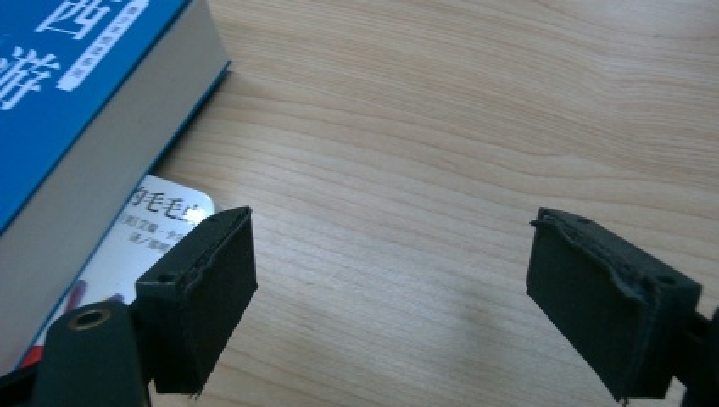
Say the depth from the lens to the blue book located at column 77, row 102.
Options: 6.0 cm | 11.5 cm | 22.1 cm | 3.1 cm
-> 11.5 cm
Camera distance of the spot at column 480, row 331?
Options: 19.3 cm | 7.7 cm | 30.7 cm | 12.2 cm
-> 12.2 cm
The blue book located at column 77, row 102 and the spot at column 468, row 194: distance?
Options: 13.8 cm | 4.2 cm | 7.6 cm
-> 13.8 cm
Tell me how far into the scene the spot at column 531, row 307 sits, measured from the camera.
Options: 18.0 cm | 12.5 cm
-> 12.5 cm
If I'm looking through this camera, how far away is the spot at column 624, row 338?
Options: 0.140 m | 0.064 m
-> 0.064 m
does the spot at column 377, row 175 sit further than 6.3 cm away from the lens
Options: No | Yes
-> Yes
